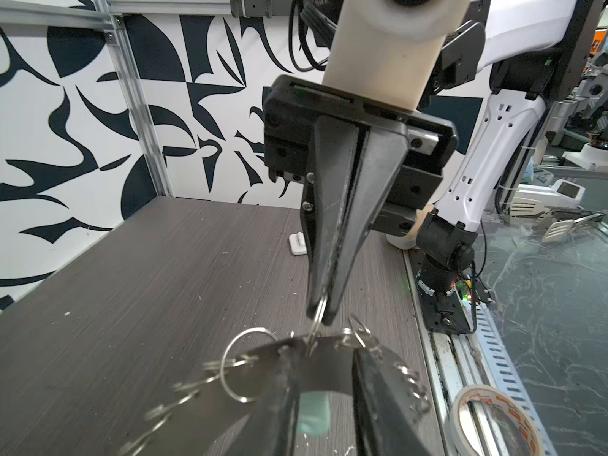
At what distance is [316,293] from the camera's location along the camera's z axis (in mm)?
93

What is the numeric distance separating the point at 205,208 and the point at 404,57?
28.06 inches

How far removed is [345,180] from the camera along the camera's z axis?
4.14 inches

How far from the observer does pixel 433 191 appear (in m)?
0.139

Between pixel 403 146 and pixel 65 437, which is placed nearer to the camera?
pixel 403 146

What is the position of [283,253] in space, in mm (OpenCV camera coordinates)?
(-42, 52, 581)

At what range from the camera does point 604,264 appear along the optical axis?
51.4 centimetres

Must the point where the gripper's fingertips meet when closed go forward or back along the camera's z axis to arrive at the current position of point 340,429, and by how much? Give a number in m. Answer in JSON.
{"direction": "forward", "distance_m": 0.221}

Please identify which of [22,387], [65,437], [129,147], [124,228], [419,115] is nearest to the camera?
[419,115]

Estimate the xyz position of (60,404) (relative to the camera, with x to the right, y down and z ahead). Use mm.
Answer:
(-307, 209, 359)

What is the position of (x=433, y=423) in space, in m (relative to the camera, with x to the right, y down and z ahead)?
(0.163, 0.228, 0.316)

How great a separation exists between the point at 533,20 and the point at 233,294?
22.01 inches

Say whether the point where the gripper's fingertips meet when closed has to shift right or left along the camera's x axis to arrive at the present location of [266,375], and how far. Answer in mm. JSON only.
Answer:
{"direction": "left", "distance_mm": 22}

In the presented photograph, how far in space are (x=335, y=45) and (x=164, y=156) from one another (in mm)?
828

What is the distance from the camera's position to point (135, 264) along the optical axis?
566 millimetres

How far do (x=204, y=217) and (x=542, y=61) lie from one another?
0.724 metres

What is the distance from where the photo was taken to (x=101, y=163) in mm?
662

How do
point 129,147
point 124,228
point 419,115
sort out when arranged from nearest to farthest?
point 419,115, point 124,228, point 129,147

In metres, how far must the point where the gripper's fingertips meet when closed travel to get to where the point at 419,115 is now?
0.120

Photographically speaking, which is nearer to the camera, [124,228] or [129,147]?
[124,228]

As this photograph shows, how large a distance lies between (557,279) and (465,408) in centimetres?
37.1

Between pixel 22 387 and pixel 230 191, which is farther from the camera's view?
pixel 230 191

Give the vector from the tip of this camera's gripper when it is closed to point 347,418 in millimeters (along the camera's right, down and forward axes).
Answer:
(49, 176, 230)

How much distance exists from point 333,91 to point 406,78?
3.6 cm

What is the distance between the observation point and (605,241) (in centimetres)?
57.5

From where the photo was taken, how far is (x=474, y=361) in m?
0.369

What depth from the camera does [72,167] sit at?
0.600 meters
